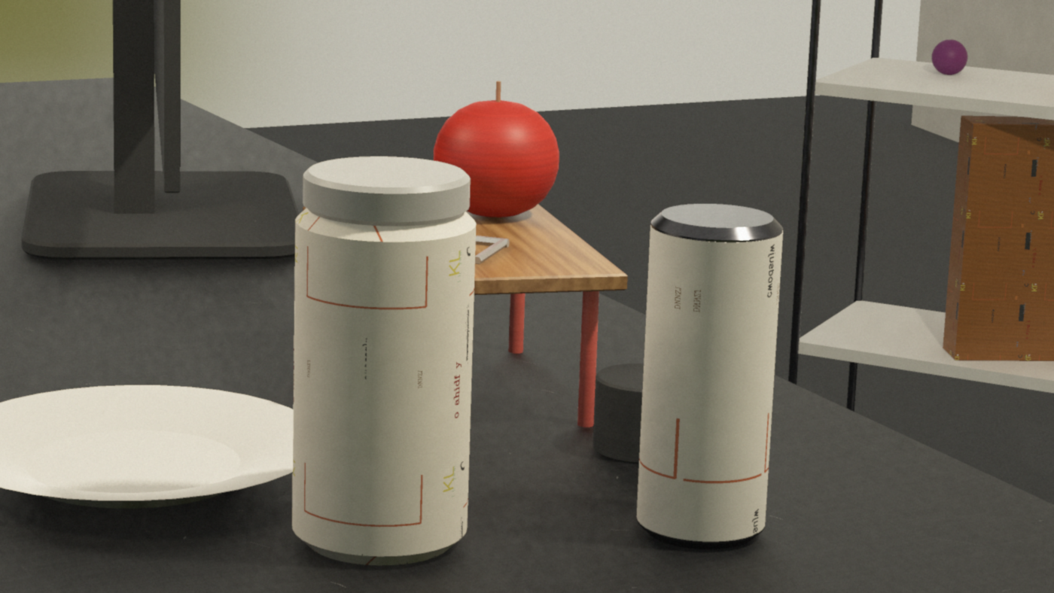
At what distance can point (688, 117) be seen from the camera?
631.1 cm

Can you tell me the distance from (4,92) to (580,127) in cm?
418.0

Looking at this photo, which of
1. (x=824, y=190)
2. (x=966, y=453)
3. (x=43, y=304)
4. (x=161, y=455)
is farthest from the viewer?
(x=824, y=190)

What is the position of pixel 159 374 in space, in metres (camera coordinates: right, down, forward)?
(-0.183, 0.039, 1.204)

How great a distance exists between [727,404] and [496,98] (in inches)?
11.82

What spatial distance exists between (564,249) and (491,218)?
0.073 metres

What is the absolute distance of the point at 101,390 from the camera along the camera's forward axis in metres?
1.124

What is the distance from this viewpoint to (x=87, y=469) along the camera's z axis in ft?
3.428

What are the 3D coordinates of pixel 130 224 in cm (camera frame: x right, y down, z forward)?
(-24.2, -4.4, 148.2)

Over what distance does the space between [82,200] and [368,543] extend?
657 millimetres

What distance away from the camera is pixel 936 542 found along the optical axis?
1.003m

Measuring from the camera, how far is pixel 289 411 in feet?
3.611

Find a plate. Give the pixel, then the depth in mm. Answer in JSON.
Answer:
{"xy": [141, 445], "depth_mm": 1080}

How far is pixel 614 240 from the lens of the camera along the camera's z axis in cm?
488.1

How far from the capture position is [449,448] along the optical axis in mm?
951

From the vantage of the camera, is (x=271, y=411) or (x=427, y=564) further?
(x=271, y=411)

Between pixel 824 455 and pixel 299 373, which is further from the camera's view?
pixel 824 455

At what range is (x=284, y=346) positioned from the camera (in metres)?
1.262

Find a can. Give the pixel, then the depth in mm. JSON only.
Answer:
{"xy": [708, 375], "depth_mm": 963}
